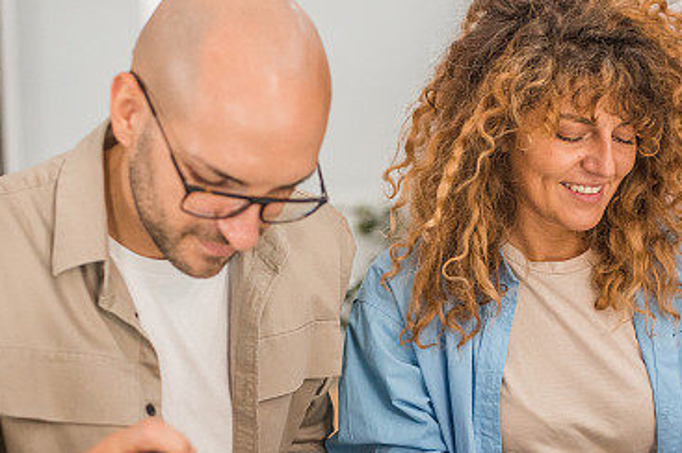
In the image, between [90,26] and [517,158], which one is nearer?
[517,158]

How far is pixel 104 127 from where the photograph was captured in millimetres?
1644

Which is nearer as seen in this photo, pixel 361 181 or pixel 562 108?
pixel 562 108

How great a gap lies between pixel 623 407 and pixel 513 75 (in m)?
0.53

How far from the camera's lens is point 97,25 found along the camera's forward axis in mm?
4187

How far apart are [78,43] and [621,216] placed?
2.78 m

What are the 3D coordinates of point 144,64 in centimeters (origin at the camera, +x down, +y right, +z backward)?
(-19, -24, -143)

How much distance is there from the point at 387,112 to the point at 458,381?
2.71 metres

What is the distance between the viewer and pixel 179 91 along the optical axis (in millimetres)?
1373

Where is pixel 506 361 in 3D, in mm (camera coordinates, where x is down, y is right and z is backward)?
(209, 257, -1781)

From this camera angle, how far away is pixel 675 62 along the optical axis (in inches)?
71.3

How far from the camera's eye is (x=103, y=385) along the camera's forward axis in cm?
154

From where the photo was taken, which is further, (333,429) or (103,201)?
(333,429)

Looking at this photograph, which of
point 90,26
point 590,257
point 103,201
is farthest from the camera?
point 90,26

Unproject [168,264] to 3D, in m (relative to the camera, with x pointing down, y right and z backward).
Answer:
(0.05, -0.24, -1.63)

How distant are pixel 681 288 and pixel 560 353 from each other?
0.76 feet

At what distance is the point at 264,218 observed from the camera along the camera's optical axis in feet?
4.56

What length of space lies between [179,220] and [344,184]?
9.59ft

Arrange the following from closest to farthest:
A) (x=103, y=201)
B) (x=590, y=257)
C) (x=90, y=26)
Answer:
(x=103, y=201) → (x=590, y=257) → (x=90, y=26)

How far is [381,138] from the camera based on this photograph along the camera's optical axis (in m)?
4.38

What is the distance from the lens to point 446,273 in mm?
1784

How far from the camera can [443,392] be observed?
1779 mm

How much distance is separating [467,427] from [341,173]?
8.70 feet
